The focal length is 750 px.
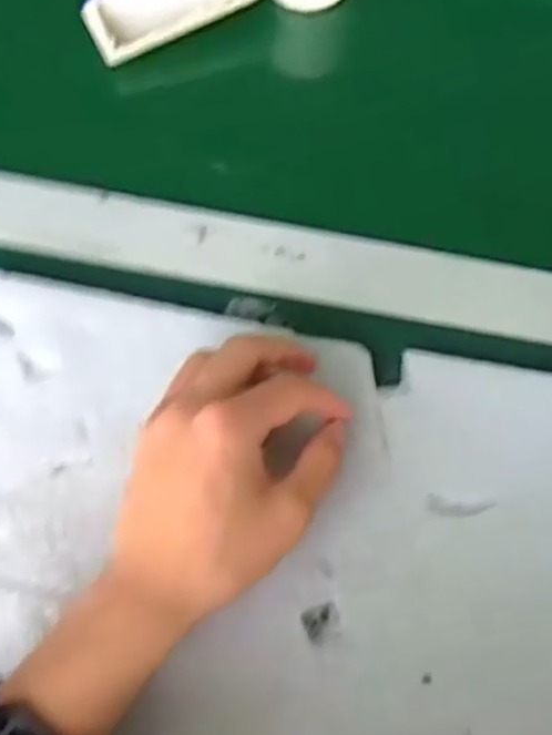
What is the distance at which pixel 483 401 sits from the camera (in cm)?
36.3

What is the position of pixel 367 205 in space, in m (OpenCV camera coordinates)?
(0.083, -0.141, 0.668)

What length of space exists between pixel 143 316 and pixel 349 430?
4.82 inches

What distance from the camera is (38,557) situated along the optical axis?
342mm

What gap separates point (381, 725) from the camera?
312 mm

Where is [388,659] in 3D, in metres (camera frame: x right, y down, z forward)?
(0.050, 0.128, 0.322)

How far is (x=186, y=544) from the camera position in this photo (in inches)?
11.63

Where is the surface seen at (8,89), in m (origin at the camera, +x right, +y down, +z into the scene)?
(-0.191, -0.199, 0.574)

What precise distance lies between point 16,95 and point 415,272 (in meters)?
0.348

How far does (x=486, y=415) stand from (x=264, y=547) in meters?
0.131

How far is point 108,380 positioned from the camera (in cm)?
37.7

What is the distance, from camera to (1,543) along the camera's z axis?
0.345m

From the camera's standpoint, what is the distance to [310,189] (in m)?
0.665

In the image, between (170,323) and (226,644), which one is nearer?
(226,644)

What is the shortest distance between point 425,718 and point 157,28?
40.4 centimetres

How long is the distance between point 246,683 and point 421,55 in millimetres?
519

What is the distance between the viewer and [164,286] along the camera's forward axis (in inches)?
15.74

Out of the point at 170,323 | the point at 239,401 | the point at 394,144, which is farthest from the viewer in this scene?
the point at 394,144

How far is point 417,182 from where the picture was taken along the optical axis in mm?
658

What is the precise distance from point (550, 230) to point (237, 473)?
0.439m

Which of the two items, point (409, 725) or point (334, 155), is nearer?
point (409, 725)

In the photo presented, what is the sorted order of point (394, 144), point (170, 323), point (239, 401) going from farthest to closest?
point (394, 144) > point (170, 323) > point (239, 401)

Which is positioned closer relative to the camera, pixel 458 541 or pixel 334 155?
pixel 458 541
